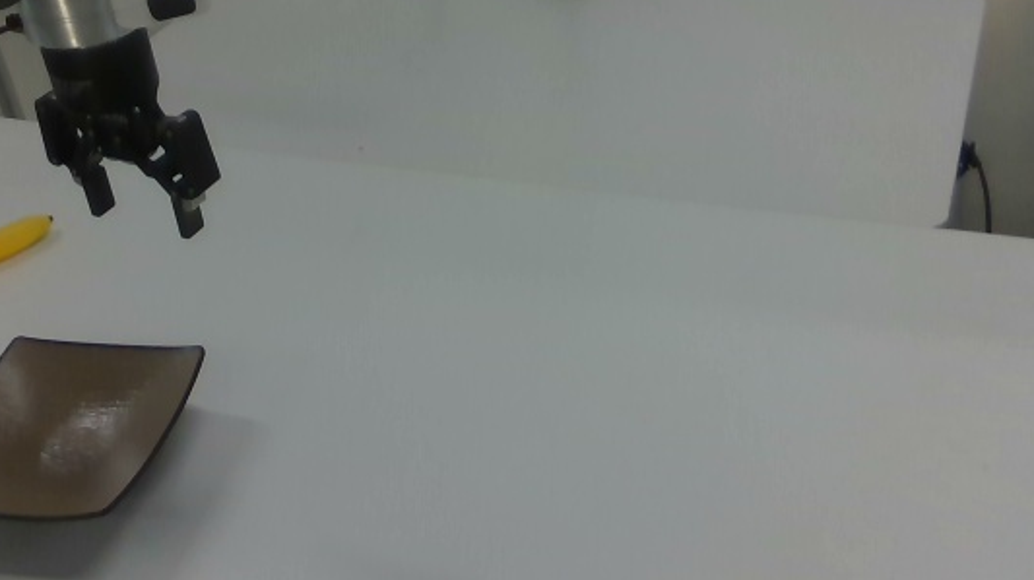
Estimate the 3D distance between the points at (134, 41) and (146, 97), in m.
0.04
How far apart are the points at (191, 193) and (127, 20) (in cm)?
13.4
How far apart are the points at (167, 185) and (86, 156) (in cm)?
7.4
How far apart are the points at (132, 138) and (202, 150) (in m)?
0.05
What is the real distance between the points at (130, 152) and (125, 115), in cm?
2.8
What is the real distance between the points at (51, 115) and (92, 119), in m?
0.04
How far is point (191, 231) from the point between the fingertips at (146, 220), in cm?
5.3
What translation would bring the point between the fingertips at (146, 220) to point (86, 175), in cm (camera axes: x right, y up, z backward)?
-4.6, 3.5, 0.4
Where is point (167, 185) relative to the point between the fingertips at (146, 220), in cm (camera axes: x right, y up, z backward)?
2.9, 2.6, 5.8
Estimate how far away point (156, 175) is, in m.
0.87
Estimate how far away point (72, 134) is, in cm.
93.2
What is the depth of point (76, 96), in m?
0.83
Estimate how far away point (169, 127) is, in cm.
83.8
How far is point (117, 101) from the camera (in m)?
0.84
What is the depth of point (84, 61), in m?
0.81
